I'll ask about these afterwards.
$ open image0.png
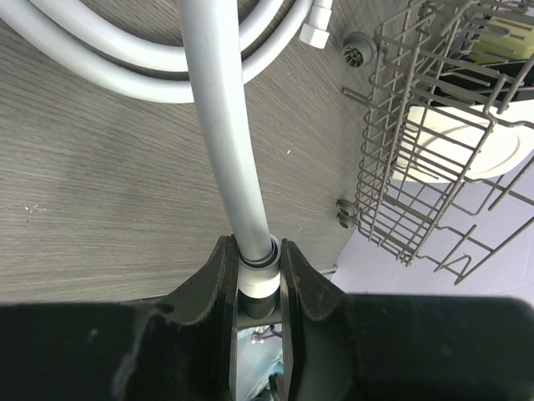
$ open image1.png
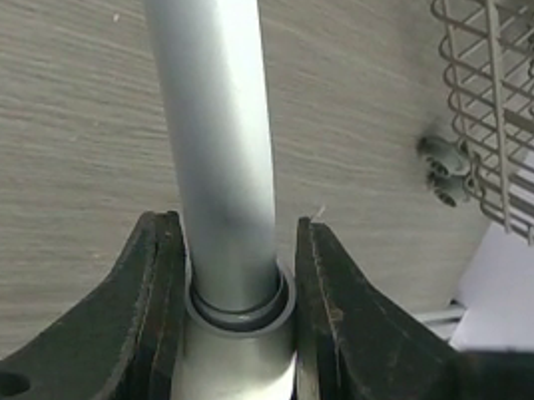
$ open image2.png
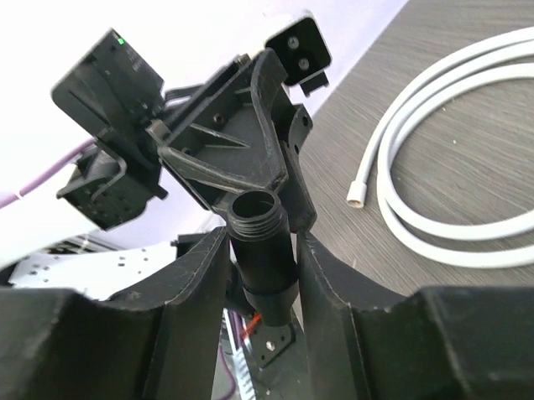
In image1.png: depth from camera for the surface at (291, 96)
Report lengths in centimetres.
roughly 45.0 cm

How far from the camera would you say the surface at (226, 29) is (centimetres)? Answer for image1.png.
roughly 10.0 cm

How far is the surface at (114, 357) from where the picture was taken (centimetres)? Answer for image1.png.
roughly 8.2 cm

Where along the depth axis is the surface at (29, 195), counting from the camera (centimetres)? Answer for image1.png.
roughly 33.9 cm

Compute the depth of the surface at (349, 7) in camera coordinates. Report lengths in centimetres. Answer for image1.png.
roughly 44.9 cm

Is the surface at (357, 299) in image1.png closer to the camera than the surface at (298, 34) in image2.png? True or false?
true

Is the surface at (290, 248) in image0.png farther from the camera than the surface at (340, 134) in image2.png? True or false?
false

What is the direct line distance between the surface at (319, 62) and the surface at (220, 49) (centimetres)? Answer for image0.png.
roughly 28.1 cm

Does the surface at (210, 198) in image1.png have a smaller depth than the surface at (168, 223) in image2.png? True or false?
true

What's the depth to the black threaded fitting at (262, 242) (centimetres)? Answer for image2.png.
roughly 11.8 cm

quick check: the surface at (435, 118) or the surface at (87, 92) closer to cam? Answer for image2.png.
the surface at (87, 92)

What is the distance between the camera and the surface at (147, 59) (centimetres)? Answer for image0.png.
roughly 17.4 cm

